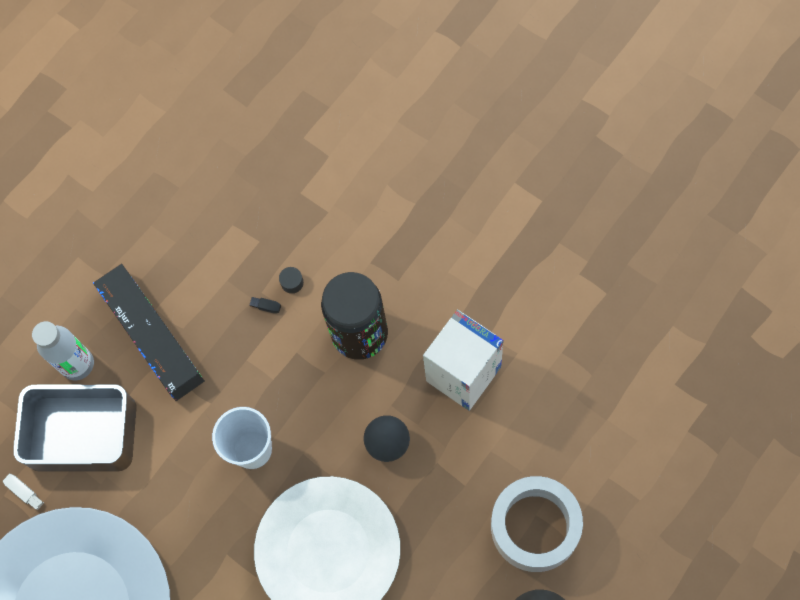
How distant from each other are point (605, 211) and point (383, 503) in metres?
0.480

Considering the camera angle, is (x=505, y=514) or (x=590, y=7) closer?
(x=505, y=514)

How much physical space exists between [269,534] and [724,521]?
0.548 metres

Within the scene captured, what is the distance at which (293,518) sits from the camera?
5.079 feet

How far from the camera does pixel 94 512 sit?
1.553 metres

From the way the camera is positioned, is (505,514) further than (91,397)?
No

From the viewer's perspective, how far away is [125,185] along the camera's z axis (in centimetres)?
171.2

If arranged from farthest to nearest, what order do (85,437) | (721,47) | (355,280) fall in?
(721,47)
(85,437)
(355,280)

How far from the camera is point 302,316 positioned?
163.9 cm

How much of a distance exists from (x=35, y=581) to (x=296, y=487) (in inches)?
13.23

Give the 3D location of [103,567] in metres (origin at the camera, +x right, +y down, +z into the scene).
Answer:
(-0.360, 0.325, 1.545)

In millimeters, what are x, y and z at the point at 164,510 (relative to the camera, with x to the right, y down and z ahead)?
(-290, 260, 1567)

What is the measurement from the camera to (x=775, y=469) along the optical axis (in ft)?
5.068

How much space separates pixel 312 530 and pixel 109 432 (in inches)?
11.34

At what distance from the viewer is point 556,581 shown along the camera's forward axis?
4.972ft

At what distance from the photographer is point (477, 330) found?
149.6 cm

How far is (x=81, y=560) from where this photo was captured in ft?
5.081
